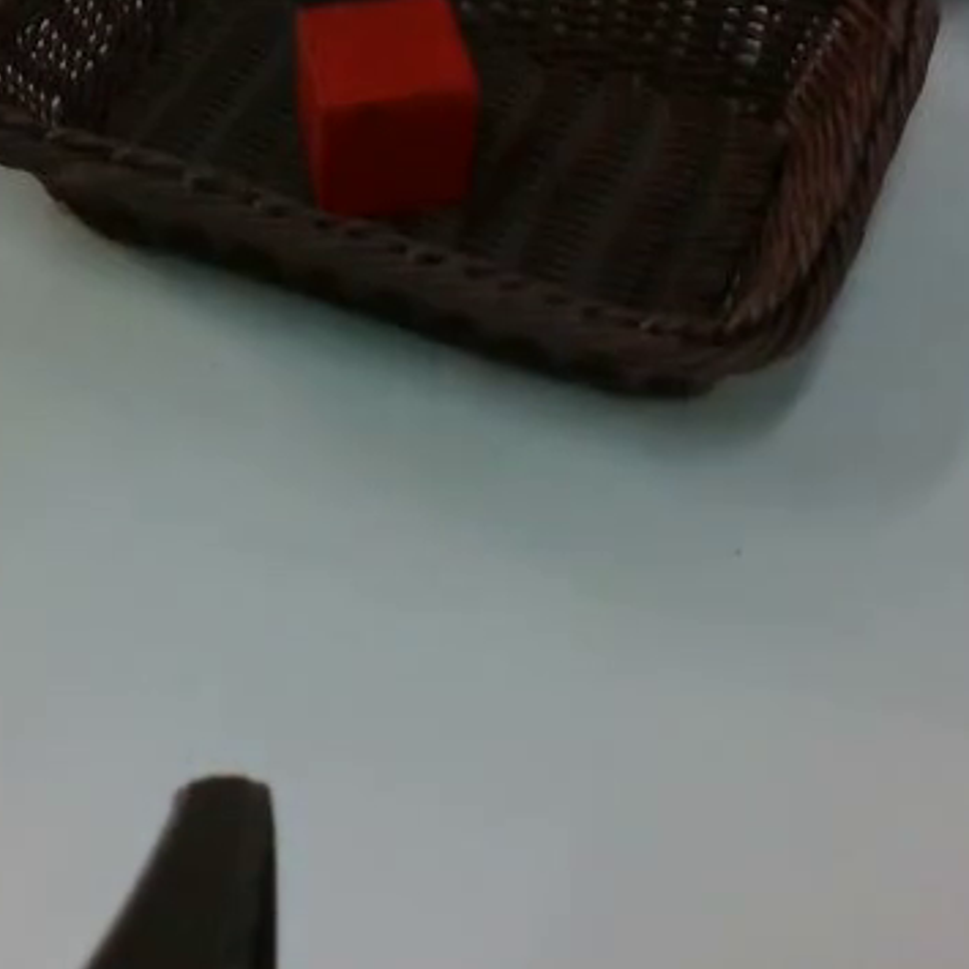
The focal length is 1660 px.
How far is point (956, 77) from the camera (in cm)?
59.6
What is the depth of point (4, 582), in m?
0.474
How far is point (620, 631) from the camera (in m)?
0.451
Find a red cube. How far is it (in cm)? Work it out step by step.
Position in the image: (388, 77)
Edges: (377, 1), (401, 210)
Size in the image = sqrt((401 - 377)^2 + (210 - 1)^2) = 210 px
True size: about 6.6 cm
Depth = focal length * true size / size in the image = 1660 * 6.6 / 210 = 52.2 cm
